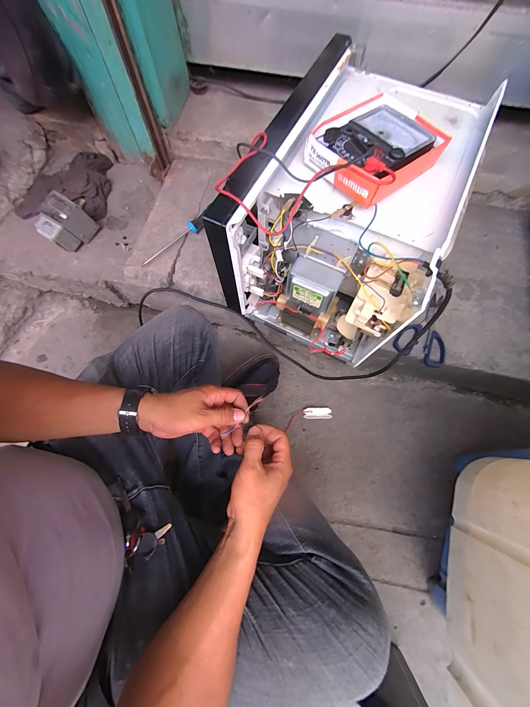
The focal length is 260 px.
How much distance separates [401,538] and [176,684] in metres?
0.571

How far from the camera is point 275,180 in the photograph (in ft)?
1.265

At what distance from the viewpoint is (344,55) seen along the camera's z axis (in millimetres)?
428

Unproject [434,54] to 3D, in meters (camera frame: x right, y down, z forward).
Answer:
(0.363, -0.642, 0.568)

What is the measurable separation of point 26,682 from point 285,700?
10.23 inches

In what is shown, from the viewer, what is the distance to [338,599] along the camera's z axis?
32.0 cm

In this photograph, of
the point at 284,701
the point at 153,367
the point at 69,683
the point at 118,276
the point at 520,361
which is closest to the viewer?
the point at 69,683

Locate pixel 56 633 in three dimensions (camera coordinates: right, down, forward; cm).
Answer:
(-19.1, 25.6, 24.2)

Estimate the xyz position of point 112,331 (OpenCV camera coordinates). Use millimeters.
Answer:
(-436, -62, 756)

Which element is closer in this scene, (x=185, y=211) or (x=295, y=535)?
(x=295, y=535)

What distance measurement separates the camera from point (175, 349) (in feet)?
1.632

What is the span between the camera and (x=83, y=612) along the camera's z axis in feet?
0.882

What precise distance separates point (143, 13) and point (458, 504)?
1.068 meters

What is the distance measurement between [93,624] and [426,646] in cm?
69.8

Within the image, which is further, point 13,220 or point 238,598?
point 13,220

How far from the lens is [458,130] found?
0.415m

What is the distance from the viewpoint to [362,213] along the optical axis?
365 millimetres

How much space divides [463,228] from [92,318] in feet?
3.350

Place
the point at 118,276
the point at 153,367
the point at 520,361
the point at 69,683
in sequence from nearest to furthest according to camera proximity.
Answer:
the point at 69,683
the point at 153,367
the point at 520,361
the point at 118,276

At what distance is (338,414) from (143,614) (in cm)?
54.1

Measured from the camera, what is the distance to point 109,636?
0.323 meters

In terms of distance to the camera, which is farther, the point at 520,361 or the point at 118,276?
the point at 118,276

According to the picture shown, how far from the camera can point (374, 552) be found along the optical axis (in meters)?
0.618
